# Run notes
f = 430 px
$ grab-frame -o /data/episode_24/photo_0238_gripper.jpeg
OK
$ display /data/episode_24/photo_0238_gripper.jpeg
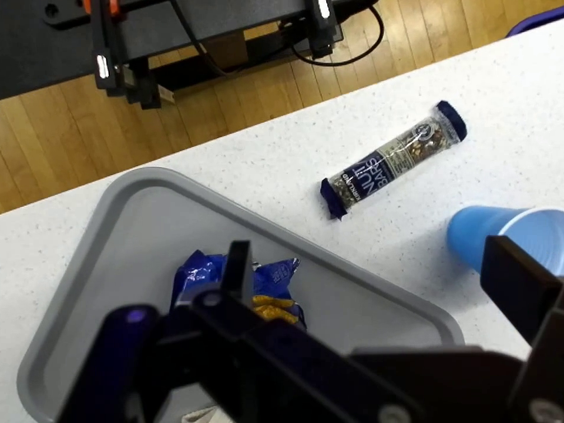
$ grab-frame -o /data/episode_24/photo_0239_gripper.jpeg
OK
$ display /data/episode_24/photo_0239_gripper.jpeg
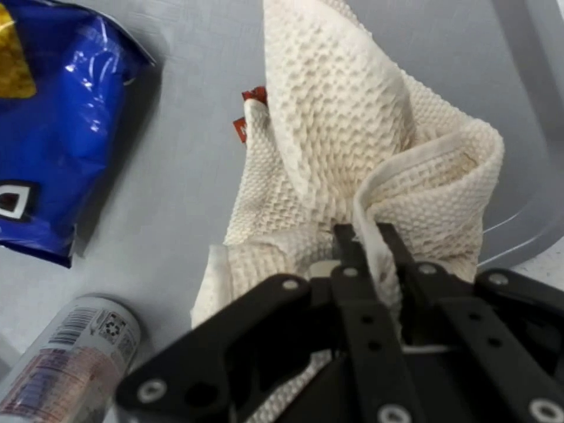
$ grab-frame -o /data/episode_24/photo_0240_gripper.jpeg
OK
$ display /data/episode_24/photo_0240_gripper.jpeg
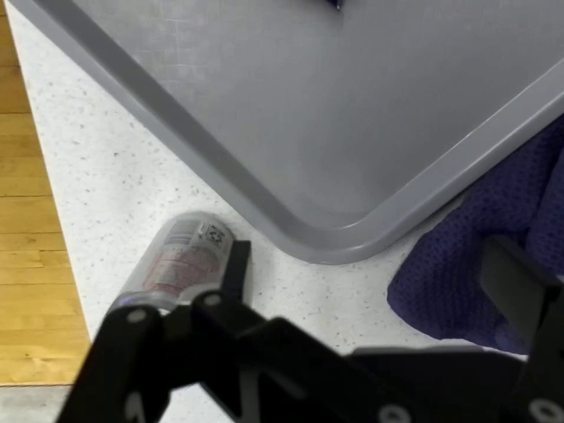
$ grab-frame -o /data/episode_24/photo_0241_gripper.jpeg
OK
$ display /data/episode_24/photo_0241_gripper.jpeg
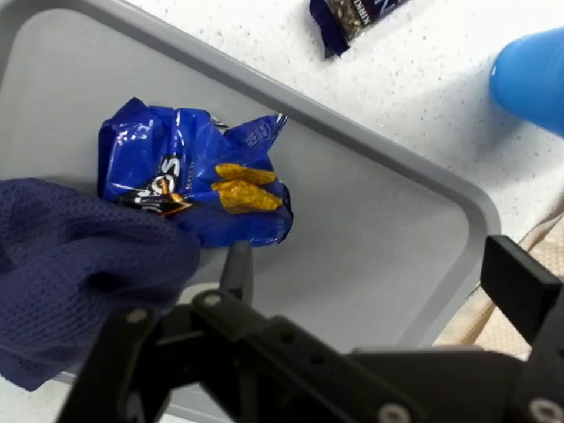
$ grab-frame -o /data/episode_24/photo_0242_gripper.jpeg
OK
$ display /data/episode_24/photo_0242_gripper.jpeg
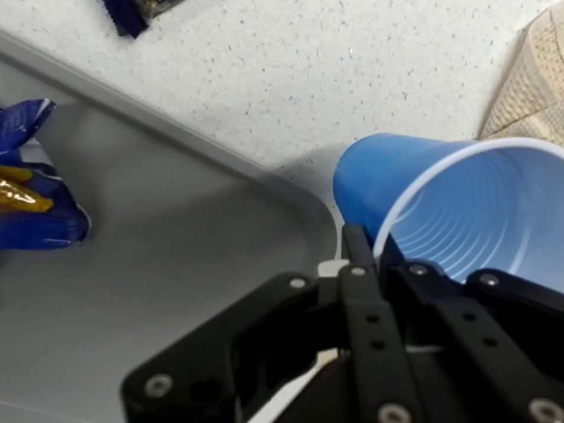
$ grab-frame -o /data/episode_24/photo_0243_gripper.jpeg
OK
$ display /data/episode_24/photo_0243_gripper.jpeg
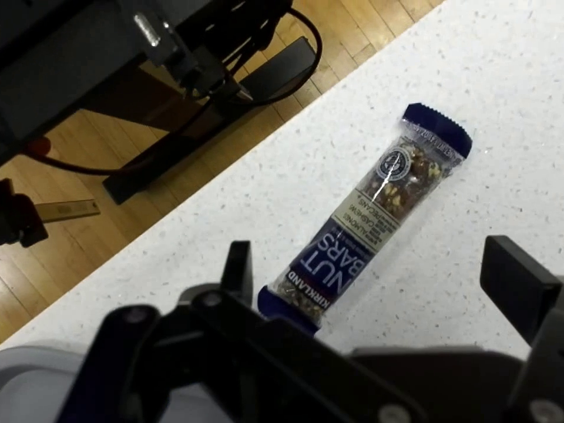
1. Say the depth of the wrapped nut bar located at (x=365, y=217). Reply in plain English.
About 25.0 cm.
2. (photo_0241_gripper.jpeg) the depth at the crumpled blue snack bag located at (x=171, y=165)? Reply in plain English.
27.0 cm from the camera.
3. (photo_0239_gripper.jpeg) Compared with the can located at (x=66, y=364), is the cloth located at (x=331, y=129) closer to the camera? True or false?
True
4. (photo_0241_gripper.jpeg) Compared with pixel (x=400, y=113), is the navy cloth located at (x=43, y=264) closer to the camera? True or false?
True
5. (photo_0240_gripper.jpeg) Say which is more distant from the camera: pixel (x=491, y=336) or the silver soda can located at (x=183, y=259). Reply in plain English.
Pixel (x=491, y=336), I'd say.
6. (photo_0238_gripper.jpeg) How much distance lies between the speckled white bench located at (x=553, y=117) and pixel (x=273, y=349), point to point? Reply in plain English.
Best guess: 46.7 cm.
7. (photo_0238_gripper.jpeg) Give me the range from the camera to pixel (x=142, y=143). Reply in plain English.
Somewhere near 130.5 cm.
